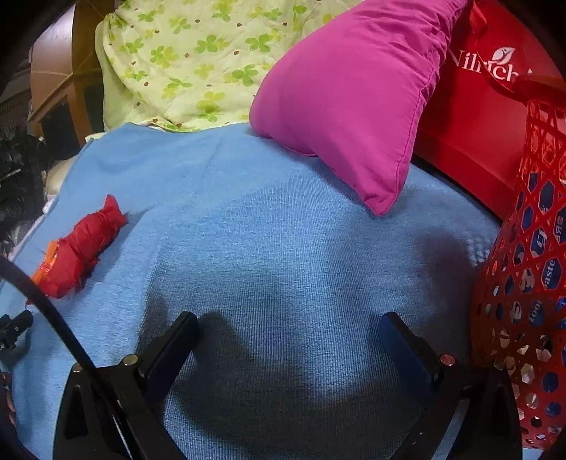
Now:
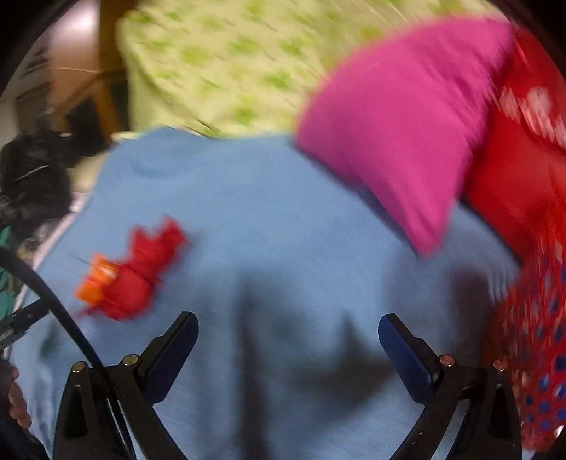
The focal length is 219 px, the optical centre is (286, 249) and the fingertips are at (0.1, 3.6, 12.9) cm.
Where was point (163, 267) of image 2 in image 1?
[97, 242]
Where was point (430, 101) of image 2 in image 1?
[374, 54]
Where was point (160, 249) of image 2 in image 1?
[98, 227]
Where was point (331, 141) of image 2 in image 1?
[279, 114]
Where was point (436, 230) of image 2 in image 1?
[392, 185]
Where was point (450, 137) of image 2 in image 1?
[398, 83]
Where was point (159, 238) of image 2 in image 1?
[98, 216]
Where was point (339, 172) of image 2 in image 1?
[289, 146]
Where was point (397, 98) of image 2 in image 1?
[338, 57]
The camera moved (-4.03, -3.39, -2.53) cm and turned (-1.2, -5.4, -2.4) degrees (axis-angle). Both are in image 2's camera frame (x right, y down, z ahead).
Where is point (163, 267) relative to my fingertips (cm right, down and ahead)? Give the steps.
Same point in image 1: (97, 242)
Lens distortion: too large to triangulate
Estimated depth ≈ 18.0 cm
Right of the camera ≈ -11.4 cm
Down from the camera ≈ 1.7 cm
From the fingertips = (right, down, depth) - fingertips = (-11.4, 1.7, 18.0) - (0.1, 3.6, 12.9) = (-11.5, -1.9, 5.1) cm
Is that point where the fingertips would close? no
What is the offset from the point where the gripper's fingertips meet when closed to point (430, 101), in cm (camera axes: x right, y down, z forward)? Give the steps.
Same point in image 1: (374, 54)
Lens distortion: too large to triangulate
Estimated depth ≈ 14.2 cm
Right of the camera ≈ 14.3 cm
Down from the camera ≈ -14.6 cm
From the fingertips = (right, down, depth) - fingertips = (14.3, -14.6, 14.2) - (0.1, 3.6, 12.9) = (14.2, -18.2, 1.3) cm
Is that point where the fingertips would close? no
